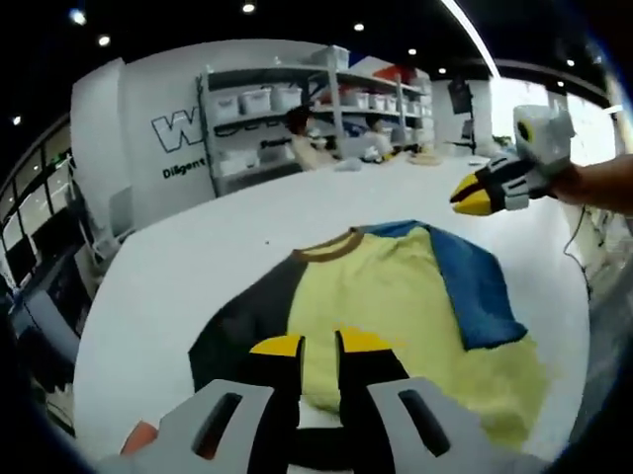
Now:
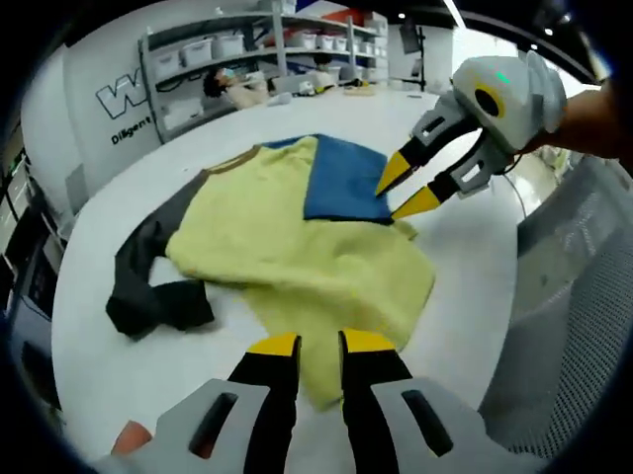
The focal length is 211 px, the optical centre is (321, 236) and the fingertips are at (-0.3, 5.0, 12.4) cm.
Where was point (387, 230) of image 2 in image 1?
[520, 346]
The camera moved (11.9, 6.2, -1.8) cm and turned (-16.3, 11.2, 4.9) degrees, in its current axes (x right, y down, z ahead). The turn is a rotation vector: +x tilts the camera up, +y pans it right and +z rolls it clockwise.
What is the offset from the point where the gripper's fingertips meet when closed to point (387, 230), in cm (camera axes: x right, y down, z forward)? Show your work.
Match in image 1: (520, 346)
Lens distortion: too large to triangulate
Estimated depth ~ 19.2 cm
Right of the camera ~ 6.2 cm
Down from the camera ~ -0.6 cm
From the fingertips = (right, down, depth) - fingertips = (6.2, -0.6, 19.2) - (-0.3, 5.0, 12.4) = (6.5, -5.6, 6.8) cm
Between the fingers? no
